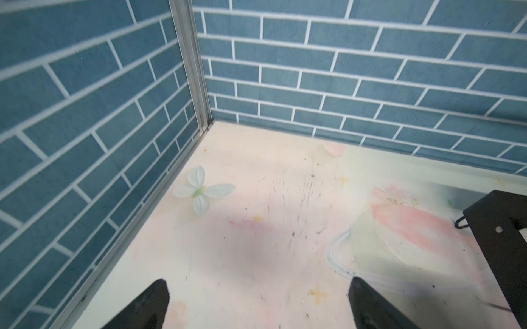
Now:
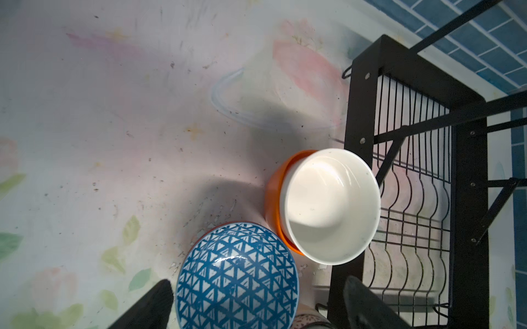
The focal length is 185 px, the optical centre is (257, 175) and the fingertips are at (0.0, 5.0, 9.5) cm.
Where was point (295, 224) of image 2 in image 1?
out of view
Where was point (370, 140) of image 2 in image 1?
out of view
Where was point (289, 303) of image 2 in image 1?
out of view
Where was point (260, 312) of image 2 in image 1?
out of view
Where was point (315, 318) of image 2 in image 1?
out of view
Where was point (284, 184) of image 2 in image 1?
out of view
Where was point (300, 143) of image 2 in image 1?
[441, 309]
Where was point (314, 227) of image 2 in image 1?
out of view
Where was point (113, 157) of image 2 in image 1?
[249, 323]
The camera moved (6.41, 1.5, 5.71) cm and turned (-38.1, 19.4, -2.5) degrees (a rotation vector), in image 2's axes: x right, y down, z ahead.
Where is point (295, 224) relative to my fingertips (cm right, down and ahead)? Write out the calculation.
Same point in image 1: out of view, so can't triangulate
Depth by eye ≈ 22.1 cm
Right of the camera ≈ 4.5 cm
Down from the camera ≈ 5.5 cm
Offset = (right, down, depth) - fingertips = (4.5, 5.5, 22.1) - (0.0, 5.0, 9.5) = (4.5, 0.5, 12.6) cm
Between the fingers? no
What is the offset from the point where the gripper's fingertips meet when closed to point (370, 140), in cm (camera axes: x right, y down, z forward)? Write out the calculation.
Same point in image 1: out of view, so can't triangulate
Depth by eye ≈ 25.0 cm
Right of the camera ≈ 15.3 cm
Down from the camera ≈ -4.5 cm
Offset = (right, down, depth) - fingertips = (15.3, -4.5, 25.0) - (0.0, 5.0, 9.5) = (15.3, -9.5, 15.5) cm
Between the fingers? no
